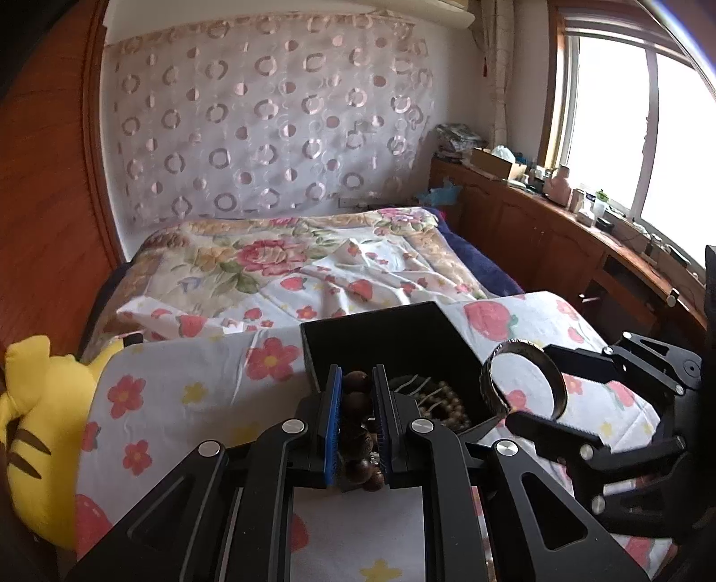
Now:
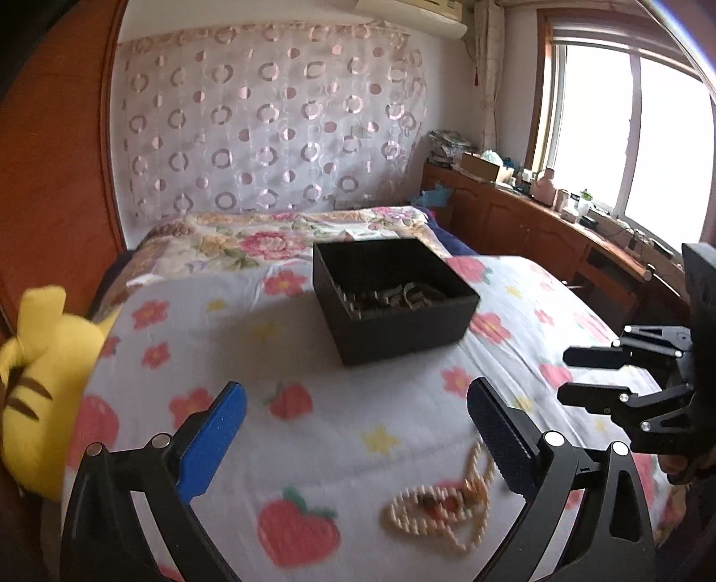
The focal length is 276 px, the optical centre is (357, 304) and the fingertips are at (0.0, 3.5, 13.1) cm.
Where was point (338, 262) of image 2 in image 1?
[333, 340]
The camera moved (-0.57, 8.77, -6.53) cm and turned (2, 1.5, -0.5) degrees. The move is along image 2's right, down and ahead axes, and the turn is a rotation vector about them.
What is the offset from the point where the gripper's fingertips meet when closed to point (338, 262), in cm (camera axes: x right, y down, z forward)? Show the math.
Match in image 1: (333, 340)
Lens distortion: small
With the camera's turn undone = (333, 340) rotated by (-2, -1.5, 0.5) degrees = (325, 350)
Parallax in y = 350 - 262 = 88 px
Pixels from centre = 350 - 304 = 46 px
Depth = (focal length * move down - pixels from centre * move ahead) / parallax = (276 * 8.77 - 46 * (-6.53)) / 88 = (2420.52 - (-300.38)) / 88 = 2720.9 / 88 = 30.9 cm
Right of the camera = (x - centre x) * depth / focal length = (338 - 357) * 30.9 / 276 = -2.1 cm
Down from the camera = (y - centre y) * depth / focal length = (262 - 304) * 30.9 / 276 = -4.7 cm
Offset = (right, down, depth) - fingertips = (-2.1, -4.7, 30.9) - (0.0, 3.5, 13.1) = (-2.1, -8.2, 17.8) cm
Between the fingers? no
